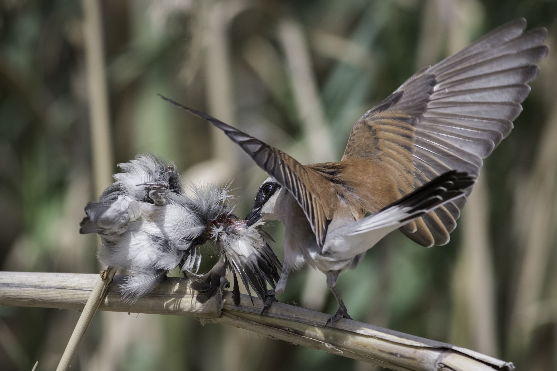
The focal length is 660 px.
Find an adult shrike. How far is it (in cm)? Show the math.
Location: (398, 154)
Edge pixels: (275, 291), (546, 49)
Apparent size = sqrt((546 - 275)**2 + (291 - 49)**2) = 363 px
Actual size ~ 16.5 cm
Depth = focal length * actual size / apparent size = 660 * 16.5 / 363 = 30.0 cm
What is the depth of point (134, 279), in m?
0.26
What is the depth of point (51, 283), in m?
0.26
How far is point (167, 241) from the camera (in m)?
0.27
